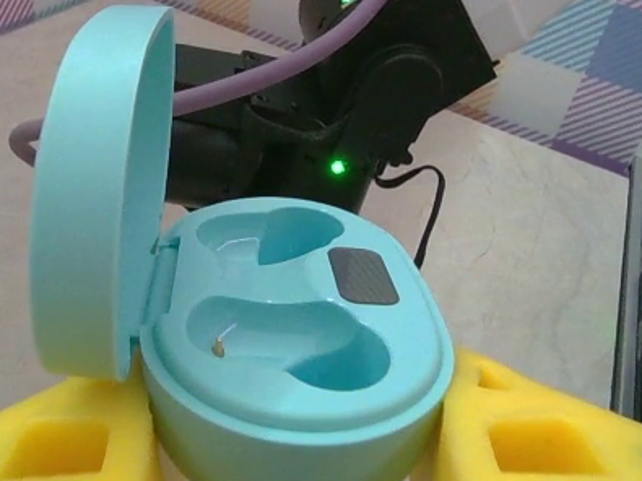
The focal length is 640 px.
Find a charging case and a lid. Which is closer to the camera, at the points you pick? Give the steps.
Charging case: pixel (303, 327), depth ≈ 8.2 cm
Lid: pixel (99, 181), depth ≈ 5.5 cm
Depths: 5.5 < 8.2
Closer: lid
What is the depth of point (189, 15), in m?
0.877
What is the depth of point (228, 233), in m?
0.102
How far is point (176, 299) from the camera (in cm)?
7.9
